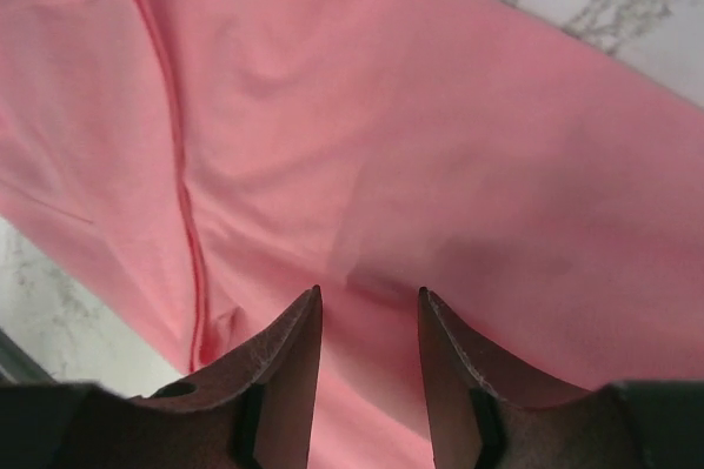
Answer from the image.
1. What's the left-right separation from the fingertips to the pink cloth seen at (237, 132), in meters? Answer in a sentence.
The sideways correction needed to align the end effector with the pink cloth seen at (237, 132) is 0.050 m left.
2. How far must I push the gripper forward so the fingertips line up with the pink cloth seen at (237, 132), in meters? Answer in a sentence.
The approach depth from the fingertips to the pink cloth seen at (237, 132) is about 0.064 m.
